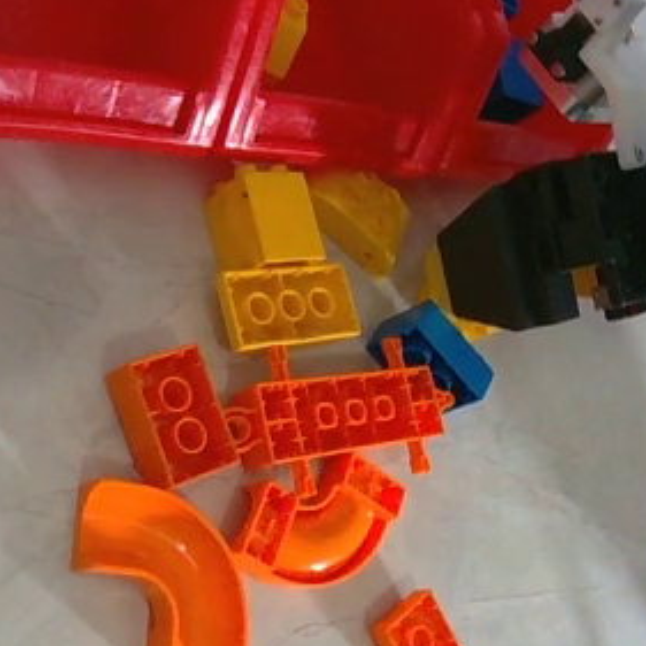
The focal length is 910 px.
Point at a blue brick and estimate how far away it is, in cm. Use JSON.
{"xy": [435, 345], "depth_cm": 39.5}
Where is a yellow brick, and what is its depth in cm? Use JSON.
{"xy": [263, 219], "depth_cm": 36.0}
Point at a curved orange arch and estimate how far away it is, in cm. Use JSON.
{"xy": [139, 532], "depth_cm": 31.9}
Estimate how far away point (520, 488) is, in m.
0.450
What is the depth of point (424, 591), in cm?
38.2
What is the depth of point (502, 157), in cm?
44.4
